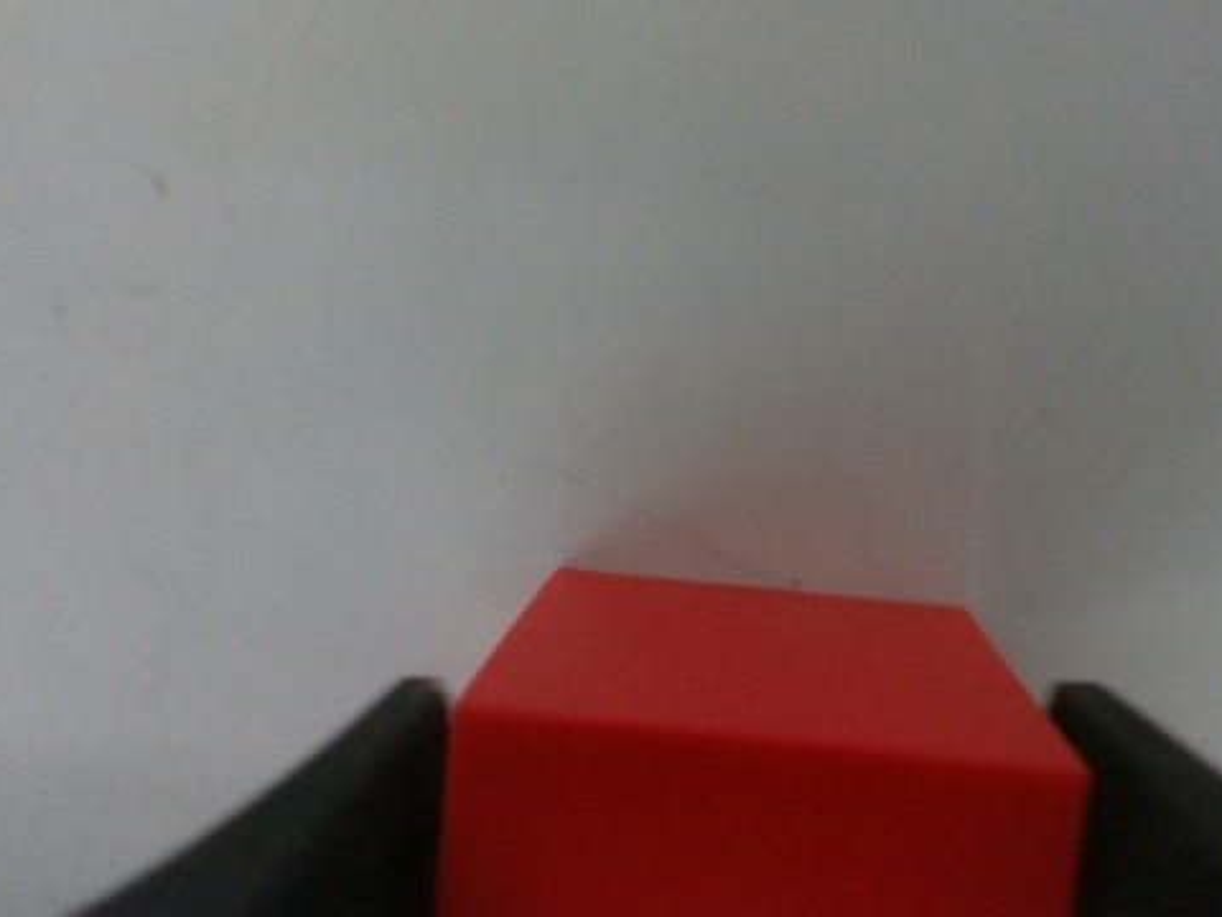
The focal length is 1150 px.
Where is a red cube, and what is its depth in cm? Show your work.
Pixel: (757, 752)
Edge pixels: (451, 743), (1067, 743)
Span in pixels = 1067 - 451 = 616 px
Physical span ≈ 5.2 cm
Depth = focal length × physical span / span in pixels = 1150 × 5.2 / 616 = 9.7 cm
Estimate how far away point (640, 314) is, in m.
0.134
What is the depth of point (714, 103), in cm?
13.2
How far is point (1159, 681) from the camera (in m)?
0.134
